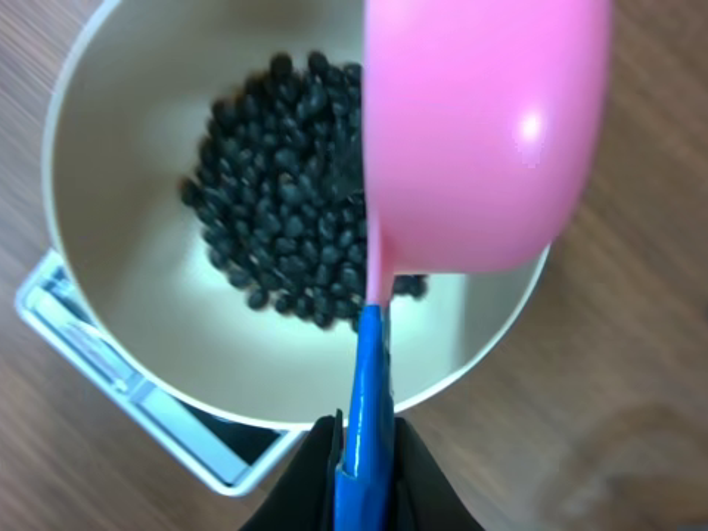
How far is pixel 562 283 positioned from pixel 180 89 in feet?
0.693

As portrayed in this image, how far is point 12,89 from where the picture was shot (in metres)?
0.260

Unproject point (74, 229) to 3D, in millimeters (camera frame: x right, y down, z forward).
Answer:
(-94, -12, 162)

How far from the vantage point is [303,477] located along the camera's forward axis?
0.068 meters

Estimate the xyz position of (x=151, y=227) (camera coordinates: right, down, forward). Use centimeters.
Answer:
(-8.4, -1.6, 20.0)

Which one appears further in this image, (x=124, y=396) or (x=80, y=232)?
(x=124, y=396)

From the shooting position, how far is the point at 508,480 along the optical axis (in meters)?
0.257

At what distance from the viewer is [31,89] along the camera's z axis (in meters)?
0.260

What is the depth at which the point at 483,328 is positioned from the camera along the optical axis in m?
0.164

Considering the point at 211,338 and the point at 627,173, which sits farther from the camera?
the point at 627,173

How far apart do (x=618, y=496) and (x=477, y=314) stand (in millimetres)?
170

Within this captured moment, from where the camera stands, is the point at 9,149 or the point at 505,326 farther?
the point at 9,149

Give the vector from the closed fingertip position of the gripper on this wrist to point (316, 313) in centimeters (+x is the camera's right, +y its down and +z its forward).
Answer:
(-1.9, -1.3, 11.9)

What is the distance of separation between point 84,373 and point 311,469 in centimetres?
23.7

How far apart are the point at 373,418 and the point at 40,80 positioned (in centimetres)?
28.4

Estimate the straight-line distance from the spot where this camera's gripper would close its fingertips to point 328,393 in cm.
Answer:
8.1

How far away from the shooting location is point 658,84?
0.839 feet

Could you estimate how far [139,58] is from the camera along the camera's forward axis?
17.5 cm

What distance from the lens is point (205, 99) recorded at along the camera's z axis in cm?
21.0

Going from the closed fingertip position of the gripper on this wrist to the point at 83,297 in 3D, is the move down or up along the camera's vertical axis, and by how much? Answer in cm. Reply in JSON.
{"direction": "up", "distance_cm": 2.4}

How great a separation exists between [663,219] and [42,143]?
340 mm

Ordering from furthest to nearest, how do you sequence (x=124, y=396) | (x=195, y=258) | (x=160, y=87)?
(x=124, y=396), (x=195, y=258), (x=160, y=87)

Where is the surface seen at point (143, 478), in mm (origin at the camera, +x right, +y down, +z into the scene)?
(-113, 115, 259)

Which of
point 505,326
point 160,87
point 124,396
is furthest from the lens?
point 124,396

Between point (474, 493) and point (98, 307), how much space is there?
21.0 centimetres

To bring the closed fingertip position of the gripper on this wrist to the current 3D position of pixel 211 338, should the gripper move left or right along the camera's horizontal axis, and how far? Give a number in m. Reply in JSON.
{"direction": "left", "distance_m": 0.059}

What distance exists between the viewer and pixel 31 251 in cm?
26.0
